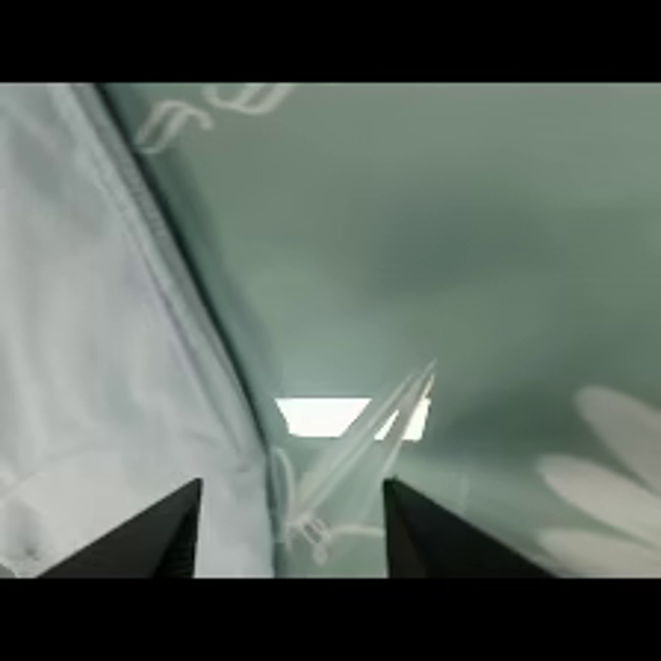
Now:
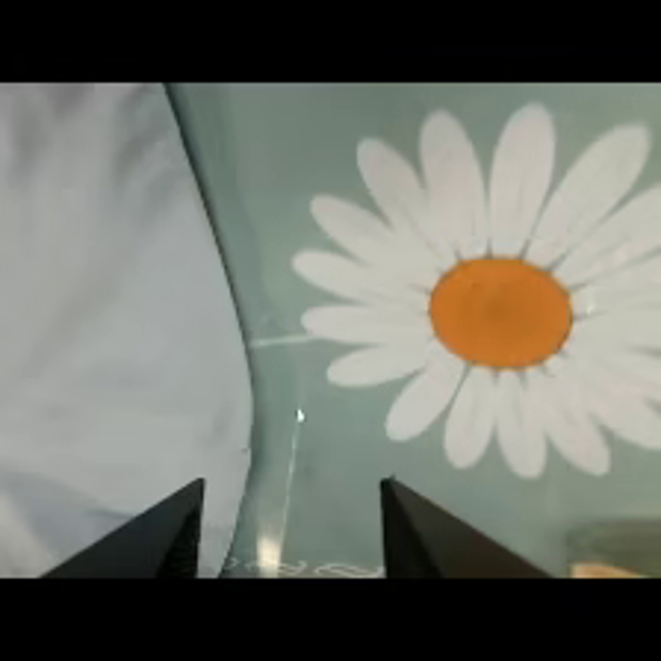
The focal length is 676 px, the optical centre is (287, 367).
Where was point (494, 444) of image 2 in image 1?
out of view
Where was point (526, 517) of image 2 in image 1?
out of view
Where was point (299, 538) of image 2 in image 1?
out of view
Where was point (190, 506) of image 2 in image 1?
on the gripper
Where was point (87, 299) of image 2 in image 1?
[240, 441]
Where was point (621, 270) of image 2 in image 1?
out of view
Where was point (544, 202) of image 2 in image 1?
out of view
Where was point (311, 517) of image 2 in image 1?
out of view
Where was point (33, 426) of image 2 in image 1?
hidden
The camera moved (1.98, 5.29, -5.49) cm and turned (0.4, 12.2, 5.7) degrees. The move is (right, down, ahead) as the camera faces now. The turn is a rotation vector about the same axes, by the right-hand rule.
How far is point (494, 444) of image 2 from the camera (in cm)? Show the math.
Match in image 1: out of view, so can't triangulate
Depth by eye ≈ 21.7 cm
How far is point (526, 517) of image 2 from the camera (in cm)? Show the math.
Match in image 1: out of view, so can't triangulate
Depth by eye ≈ 22.7 cm
